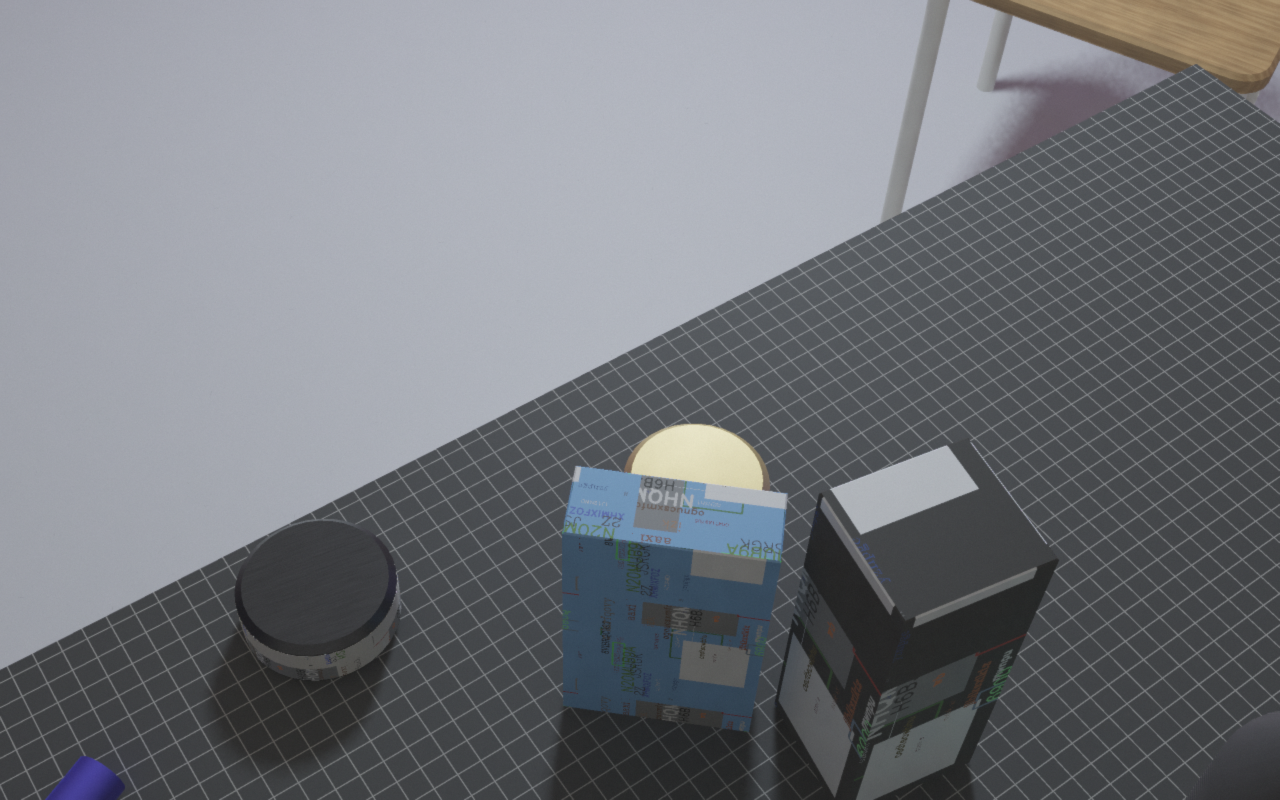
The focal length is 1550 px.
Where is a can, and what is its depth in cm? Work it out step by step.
Position in the image: (318, 599)
Endpoints: (240, 622), (397, 577)
Size in pixels = √((397 - 240)² + (622 - 577)²) = 163 px
Real size ≈ 8.4 cm
Depth = focal length × real size / size in pixels = 1550 × 8.4 / 163 = 79.9 cm
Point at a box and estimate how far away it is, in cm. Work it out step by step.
Position in the image: (667, 596)
Endpoints: (562, 585), (771, 613)
Size in pixels = √((771 - 562)² + (613 - 585)²) = 211 px
Real size ≈ 9.8 cm
Depth = focal length × real size / size in pixels = 1550 × 9.8 / 211 = 72.0 cm
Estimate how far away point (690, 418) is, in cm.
94.0
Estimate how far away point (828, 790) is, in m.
0.783
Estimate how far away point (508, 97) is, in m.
2.444
